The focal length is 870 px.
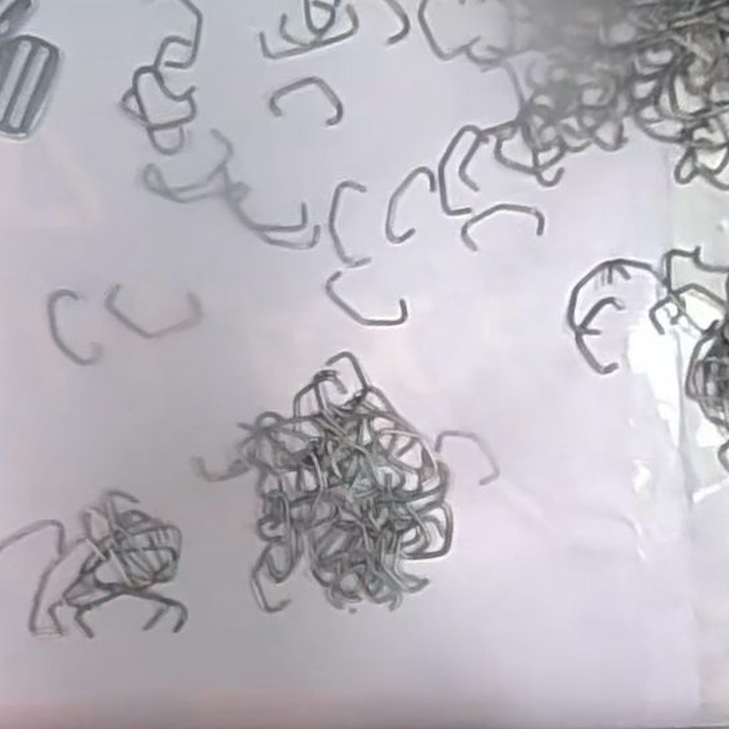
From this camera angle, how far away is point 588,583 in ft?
1.274

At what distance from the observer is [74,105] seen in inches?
15.22

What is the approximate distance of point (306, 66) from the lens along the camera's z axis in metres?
0.416

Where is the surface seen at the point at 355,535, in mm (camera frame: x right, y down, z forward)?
(-6, 74, 368)

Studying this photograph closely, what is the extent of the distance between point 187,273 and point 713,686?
292mm

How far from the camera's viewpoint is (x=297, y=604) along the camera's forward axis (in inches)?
14.04

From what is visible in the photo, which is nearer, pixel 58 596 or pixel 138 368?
pixel 58 596

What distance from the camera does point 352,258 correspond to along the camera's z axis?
40.0cm

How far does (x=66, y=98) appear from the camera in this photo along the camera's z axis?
1.267 feet

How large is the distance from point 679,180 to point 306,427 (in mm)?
214

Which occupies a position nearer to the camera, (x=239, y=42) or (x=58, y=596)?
(x=58, y=596)

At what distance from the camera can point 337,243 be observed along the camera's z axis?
40.0 cm

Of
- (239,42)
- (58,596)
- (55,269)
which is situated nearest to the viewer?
(58,596)

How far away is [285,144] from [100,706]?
0.847 feet

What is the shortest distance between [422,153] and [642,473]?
174 mm

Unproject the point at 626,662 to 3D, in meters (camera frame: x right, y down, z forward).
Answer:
(0.109, 0.130, 0.381)

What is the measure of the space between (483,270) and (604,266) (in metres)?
0.056

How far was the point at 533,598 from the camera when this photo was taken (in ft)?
1.251

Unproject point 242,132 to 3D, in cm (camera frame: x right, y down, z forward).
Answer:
(-5.8, -10.2, 40.4)

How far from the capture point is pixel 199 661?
1.116 ft

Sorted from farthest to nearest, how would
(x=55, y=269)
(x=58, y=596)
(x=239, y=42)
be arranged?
1. (x=239, y=42)
2. (x=55, y=269)
3. (x=58, y=596)

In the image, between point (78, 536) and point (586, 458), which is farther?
point (586, 458)

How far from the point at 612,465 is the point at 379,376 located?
11.1 cm
